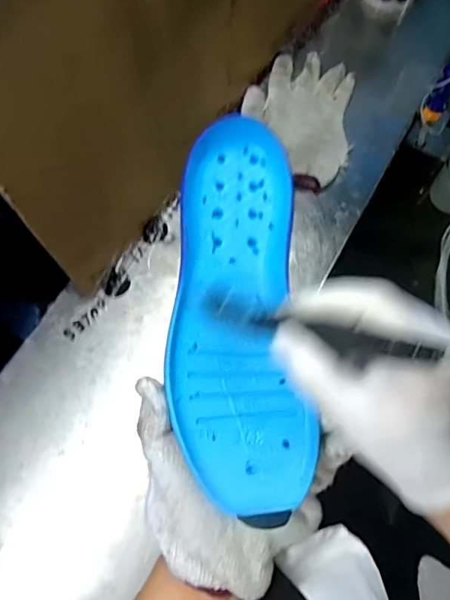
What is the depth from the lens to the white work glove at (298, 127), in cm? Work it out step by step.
Edge pixels: (318, 55), (319, 184)
True size parallel to the image plane: about 16.5 cm
Apparent size = sqrt((319 - 318)^2 + (184 - 55)^2) = 129 px
Focal length: about 480 px
Depth = focal length * true size / apparent size = 480 * 16.5 / 129 = 61.4 cm
